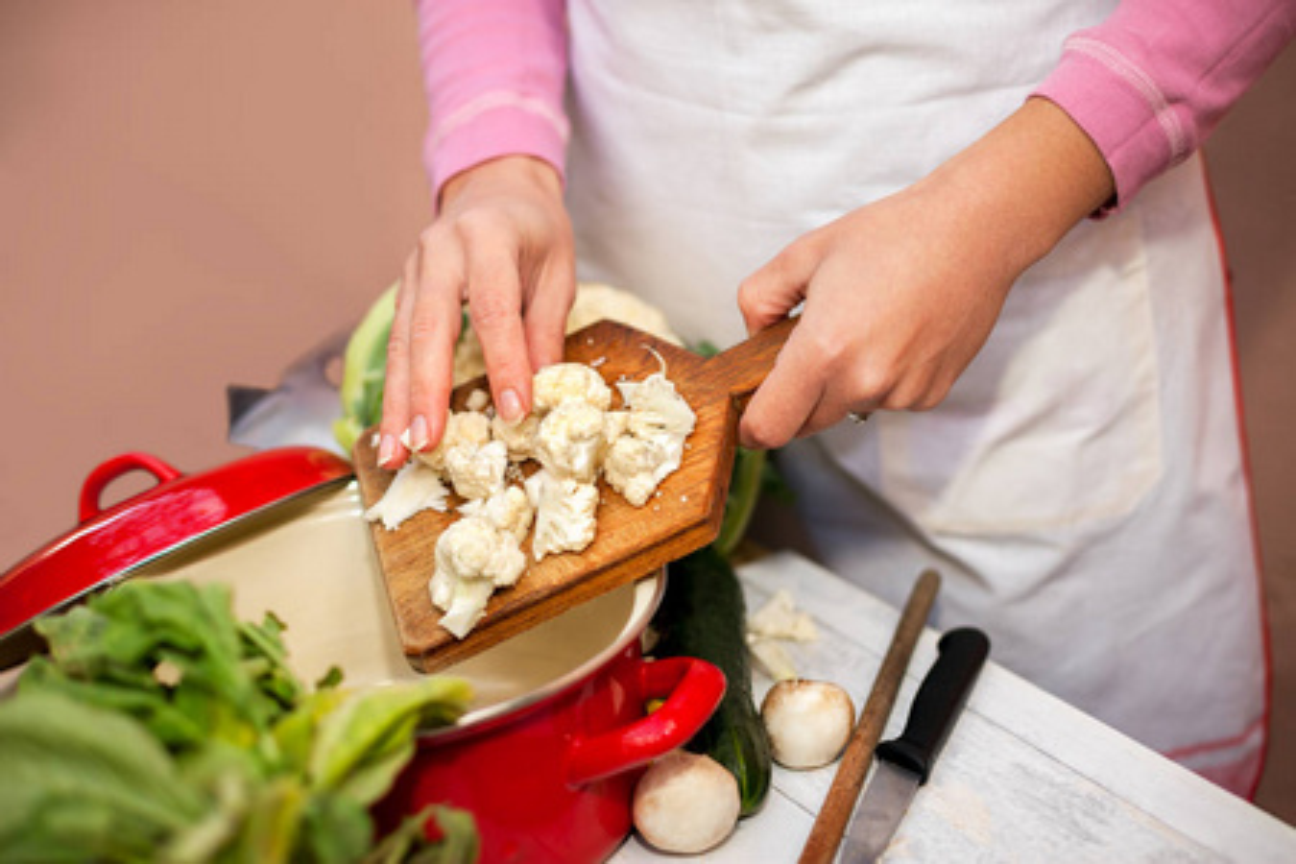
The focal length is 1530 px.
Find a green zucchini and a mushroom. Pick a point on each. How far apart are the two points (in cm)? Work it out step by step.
Green zucchini: pixel (724, 646), depth ≈ 74.5 cm
Mushroom: pixel (686, 802), depth ≈ 65.9 cm
Offset in the image plane ≈ 5.9 cm
Depth offset = 74.5 − 65.9 = 8.6 cm
Total distance = √(offset in the image plane² + depth offset²) = √(5.9² + 8.6²) = 10.4 cm
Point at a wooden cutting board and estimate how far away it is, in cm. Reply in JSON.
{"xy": [620, 522], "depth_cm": 67.6}
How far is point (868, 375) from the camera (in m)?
0.695
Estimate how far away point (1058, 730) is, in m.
0.734
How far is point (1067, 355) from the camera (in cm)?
84.5
